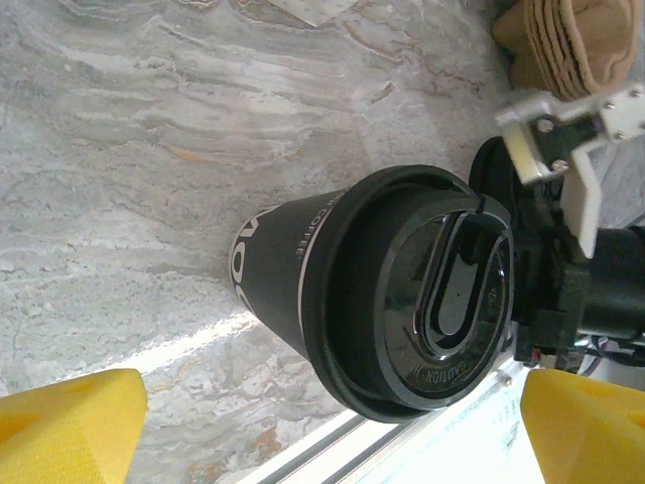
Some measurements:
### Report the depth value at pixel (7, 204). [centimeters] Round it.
16cm.

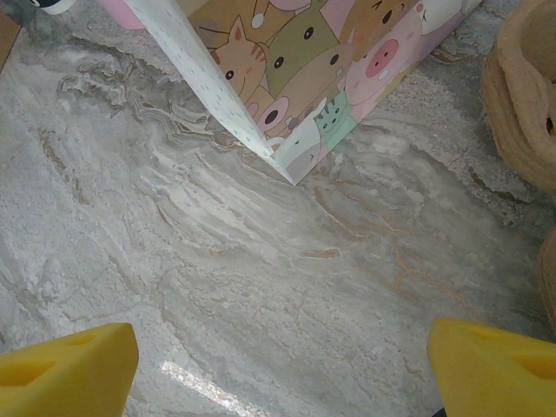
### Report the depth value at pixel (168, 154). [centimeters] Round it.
30cm.

